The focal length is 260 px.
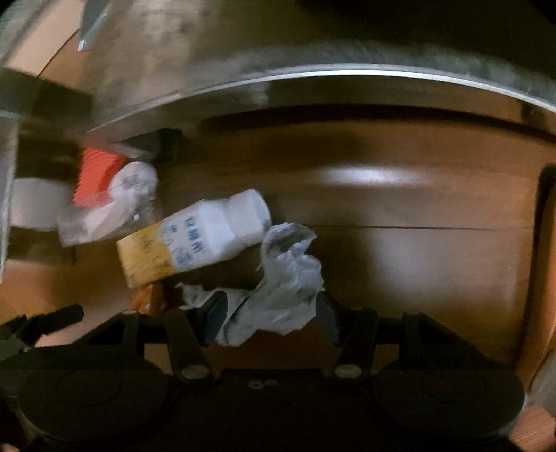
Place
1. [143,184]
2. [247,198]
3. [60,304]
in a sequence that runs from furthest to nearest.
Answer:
1. [60,304]
2. [143,184]
3. [247,198]

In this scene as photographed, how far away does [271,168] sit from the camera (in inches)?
7.82

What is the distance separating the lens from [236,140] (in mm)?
204

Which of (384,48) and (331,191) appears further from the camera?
(331,191)

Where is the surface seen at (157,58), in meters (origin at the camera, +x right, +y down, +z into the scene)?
(-0.066, -0.109, 0.113)

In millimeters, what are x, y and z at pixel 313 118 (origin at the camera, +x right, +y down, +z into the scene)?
(34, -98, 184)

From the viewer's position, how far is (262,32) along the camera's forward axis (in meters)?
0.10

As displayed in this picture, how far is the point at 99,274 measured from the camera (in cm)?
27.9

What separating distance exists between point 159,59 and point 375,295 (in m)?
0.22

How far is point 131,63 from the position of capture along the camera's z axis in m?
0.12

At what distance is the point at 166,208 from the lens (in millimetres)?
232

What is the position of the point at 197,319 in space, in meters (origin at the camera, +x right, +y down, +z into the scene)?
(-0.029, 0.030, 0.097)

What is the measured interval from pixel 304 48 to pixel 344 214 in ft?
0.40

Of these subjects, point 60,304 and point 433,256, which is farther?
point 60,304

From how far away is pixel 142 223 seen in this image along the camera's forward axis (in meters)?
0.22

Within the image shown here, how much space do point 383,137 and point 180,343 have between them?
18.7 centimetres

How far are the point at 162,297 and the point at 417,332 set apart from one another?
209 mm

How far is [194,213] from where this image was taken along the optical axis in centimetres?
16.7

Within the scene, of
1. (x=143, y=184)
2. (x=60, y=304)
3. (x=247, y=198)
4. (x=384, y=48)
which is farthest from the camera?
(x=60, y=304)

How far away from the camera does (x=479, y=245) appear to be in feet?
0.52

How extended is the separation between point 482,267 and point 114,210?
33.5 centimetres

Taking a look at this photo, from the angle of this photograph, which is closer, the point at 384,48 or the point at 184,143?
the point at 384,48

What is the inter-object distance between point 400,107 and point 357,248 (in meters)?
0.12
